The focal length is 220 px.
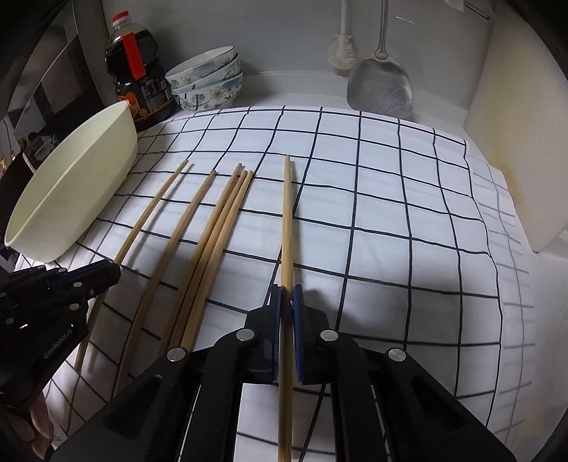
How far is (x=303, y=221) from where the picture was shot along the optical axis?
165mm

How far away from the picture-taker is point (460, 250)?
0.453 feet

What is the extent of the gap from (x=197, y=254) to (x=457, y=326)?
19.6 cm

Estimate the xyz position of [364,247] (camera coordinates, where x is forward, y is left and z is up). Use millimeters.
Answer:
(150, -56, -3)

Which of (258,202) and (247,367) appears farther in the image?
(258,202)

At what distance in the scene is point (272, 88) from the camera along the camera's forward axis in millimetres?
312

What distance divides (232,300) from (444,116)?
0.434 meters

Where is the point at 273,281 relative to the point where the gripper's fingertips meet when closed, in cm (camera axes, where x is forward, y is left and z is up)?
(1.2, 0.9, 1.1)

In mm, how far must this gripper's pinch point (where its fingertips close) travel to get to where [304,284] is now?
18

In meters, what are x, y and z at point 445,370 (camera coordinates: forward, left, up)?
(0.096, -0.106, -0.084)

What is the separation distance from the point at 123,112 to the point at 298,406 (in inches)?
12.95

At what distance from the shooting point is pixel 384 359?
0.202 ft

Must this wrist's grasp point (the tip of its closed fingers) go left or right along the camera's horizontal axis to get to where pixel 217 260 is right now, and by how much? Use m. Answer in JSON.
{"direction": "left", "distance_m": 0.049}

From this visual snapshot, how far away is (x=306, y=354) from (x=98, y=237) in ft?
0.785

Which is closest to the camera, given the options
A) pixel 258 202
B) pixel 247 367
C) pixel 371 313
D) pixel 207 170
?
pixel 247 367

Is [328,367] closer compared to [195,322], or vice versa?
[328,367]

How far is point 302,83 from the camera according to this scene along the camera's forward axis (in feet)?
0.976

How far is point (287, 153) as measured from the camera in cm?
21.2

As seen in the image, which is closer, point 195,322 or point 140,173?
point 195,322

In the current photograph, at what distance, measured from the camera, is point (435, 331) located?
11.2 centimetres

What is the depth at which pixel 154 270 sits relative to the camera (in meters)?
0.151

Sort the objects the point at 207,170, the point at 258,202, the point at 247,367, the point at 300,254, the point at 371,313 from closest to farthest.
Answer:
the point at 247,367, the point at 371,313, the point at 300,254, the point at 258,202, the point at 207,170

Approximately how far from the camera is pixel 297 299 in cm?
10.1

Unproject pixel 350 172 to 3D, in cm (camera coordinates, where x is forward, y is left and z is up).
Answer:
(19.1, -6.1, 6.5)

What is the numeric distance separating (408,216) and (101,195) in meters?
0.310

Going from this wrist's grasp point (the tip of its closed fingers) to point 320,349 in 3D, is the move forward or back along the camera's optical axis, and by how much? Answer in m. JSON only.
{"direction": "back", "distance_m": 0.059}
